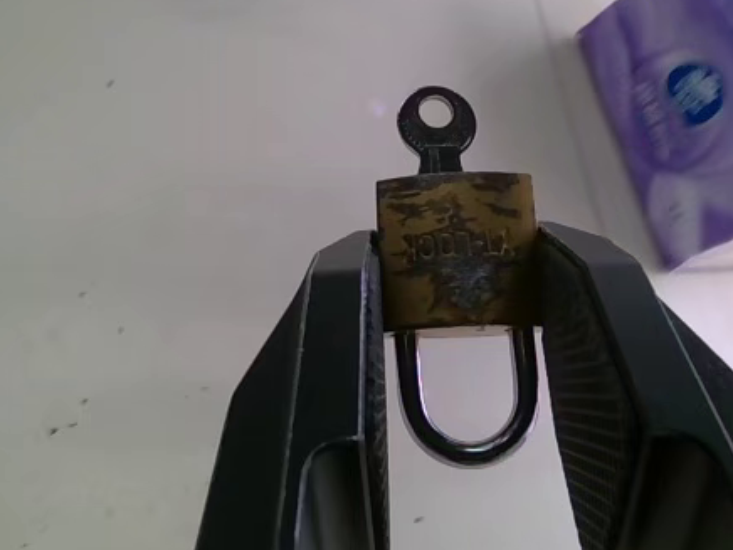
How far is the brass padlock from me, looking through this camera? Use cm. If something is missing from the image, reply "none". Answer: 9.4 centimetres
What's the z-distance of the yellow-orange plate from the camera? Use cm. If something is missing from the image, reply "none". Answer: none
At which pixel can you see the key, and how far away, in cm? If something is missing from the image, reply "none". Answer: (434, 130), 10.7 centimetres
